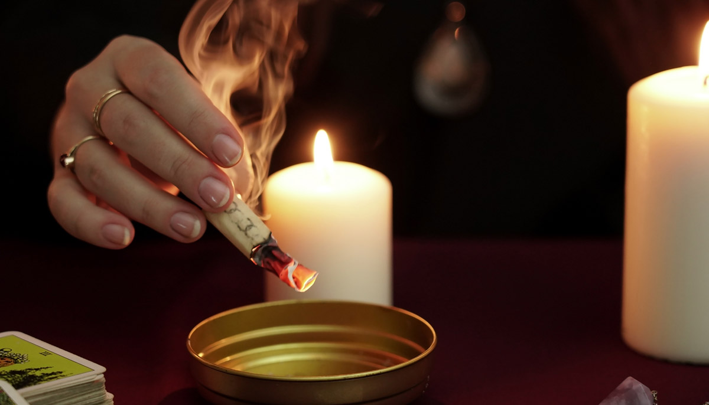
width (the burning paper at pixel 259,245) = 14mm.
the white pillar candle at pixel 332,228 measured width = 68mm.
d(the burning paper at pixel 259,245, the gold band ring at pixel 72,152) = 140mm.
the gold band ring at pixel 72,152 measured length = 23mm.
